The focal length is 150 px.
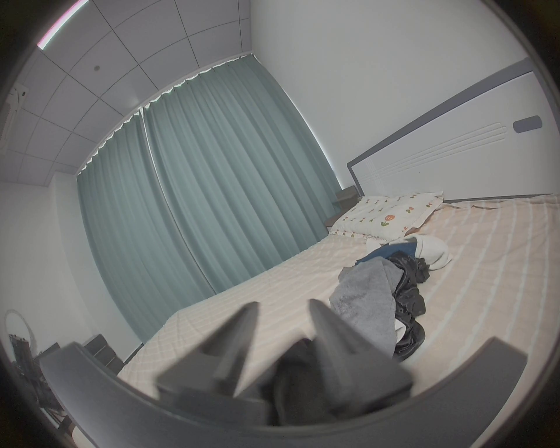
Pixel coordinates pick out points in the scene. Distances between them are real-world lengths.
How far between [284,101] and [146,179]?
1.795 meters

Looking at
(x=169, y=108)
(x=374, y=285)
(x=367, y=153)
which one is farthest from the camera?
(x=169, y=108)

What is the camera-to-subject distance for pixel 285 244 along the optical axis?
150.8 centimetres

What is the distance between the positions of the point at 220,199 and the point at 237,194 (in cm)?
17.6

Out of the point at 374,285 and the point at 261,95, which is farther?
the point at 261,95

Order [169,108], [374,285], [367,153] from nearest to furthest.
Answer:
[374,285]
[367,153]
[169,108]

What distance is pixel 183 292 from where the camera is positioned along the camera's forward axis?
142.0cm

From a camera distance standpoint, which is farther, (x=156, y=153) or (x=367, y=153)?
(x=156, y=153)

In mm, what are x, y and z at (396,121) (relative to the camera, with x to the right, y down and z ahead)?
(630, -553, 586)

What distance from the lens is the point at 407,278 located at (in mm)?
293

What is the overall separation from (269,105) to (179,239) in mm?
1769

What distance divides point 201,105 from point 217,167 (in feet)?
2.793

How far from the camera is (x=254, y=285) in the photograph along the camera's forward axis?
96.8 centimetres

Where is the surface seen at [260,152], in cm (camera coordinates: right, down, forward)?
(-18.8, -73.2, 145.2)

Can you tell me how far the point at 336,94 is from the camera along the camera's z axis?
0.852m

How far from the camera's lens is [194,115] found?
1351 mm

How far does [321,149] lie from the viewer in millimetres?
1495

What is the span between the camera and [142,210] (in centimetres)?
133.3

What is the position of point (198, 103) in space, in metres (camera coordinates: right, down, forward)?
(-0.949, -1.413, 1.347)

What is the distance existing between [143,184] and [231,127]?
118.7 cm

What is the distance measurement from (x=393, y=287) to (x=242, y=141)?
1.657m

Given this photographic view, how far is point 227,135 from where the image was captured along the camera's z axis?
1406mm
